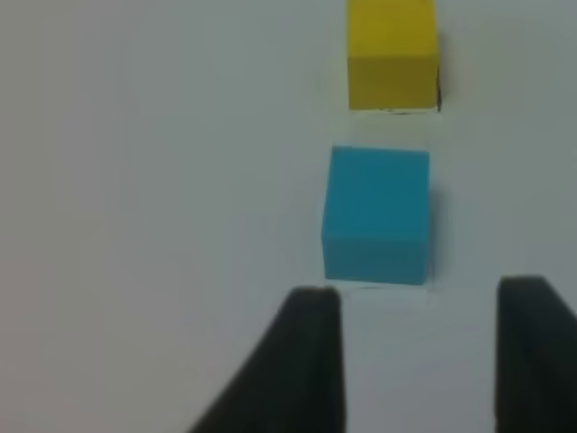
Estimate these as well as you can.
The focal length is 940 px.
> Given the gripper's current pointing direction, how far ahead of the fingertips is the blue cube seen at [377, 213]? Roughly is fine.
Approximately 22cm
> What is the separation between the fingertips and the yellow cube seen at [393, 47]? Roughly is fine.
Approximately 30cm
